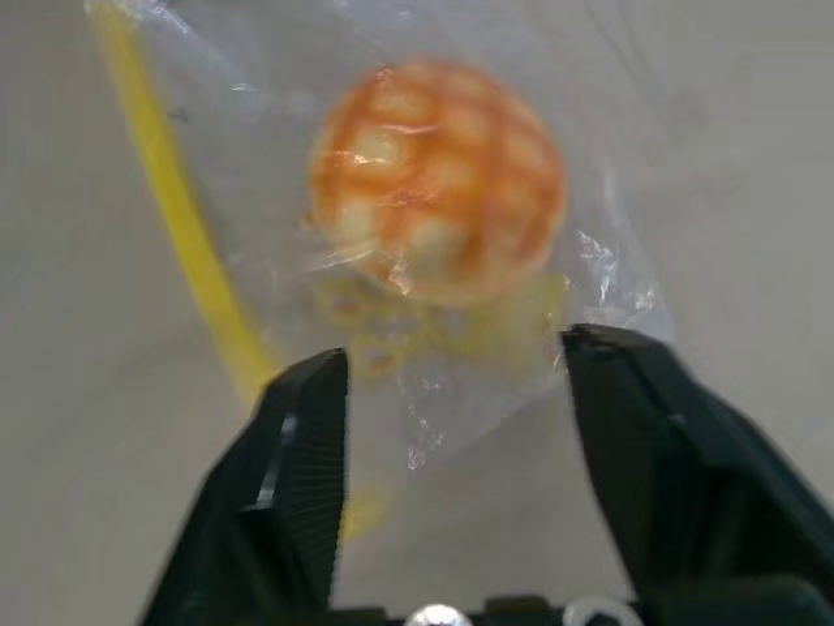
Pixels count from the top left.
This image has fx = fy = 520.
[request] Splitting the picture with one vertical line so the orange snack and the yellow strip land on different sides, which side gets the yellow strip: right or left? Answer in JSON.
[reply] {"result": "left"}
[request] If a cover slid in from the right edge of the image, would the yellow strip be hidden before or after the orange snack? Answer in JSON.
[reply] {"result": "after"}
